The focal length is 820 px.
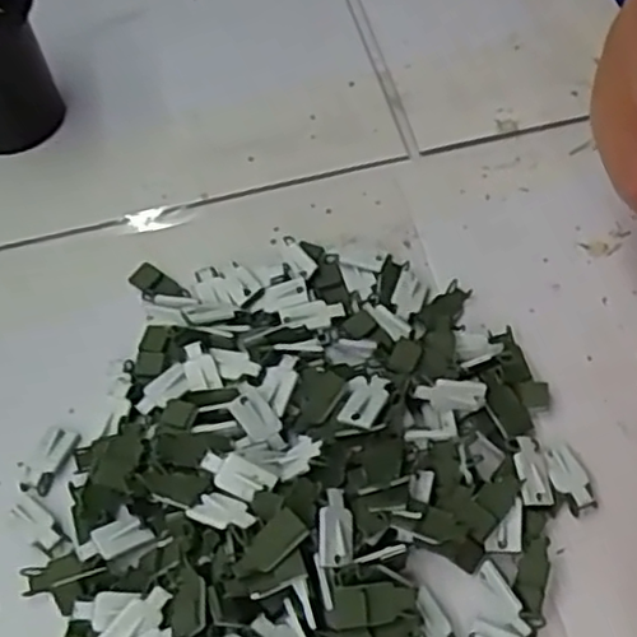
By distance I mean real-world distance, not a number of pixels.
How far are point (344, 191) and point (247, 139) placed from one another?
3.2cm

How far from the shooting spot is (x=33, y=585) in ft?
0.53

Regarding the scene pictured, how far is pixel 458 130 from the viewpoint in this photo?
0.718ft

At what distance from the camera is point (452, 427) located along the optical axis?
6.55 inches

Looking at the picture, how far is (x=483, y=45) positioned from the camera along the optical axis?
24.1 cm

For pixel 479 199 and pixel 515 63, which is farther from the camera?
pixel 515 63

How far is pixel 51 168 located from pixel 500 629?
16.3cm

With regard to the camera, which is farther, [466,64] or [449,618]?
[466,64]

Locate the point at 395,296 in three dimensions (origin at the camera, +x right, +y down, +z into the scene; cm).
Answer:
(1.8, -0.5, 18.6)

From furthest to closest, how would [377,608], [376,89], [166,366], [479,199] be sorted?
[376,89] > [479,199] > [166,366] > [377,608]

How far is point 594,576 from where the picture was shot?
0.15 m

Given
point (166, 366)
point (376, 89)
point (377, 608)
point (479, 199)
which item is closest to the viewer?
point (377, 608)

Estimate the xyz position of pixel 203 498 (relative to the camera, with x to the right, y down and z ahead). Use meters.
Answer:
(-0.021, 0.033, 0.154)

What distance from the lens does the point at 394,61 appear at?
0.24 metres

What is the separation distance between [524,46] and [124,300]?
0.13 meters

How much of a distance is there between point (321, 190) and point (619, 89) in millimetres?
83

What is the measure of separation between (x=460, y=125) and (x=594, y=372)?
8.2cm

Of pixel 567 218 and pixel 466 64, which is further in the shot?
pixel 466 64

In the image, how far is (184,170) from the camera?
0.22 metres

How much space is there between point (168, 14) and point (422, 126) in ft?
0.31

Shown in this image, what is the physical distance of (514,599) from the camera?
0.14 m

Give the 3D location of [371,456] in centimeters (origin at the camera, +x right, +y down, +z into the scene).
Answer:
(1.0, 2.6, 15.4)

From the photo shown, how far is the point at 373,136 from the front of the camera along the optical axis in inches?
8.70
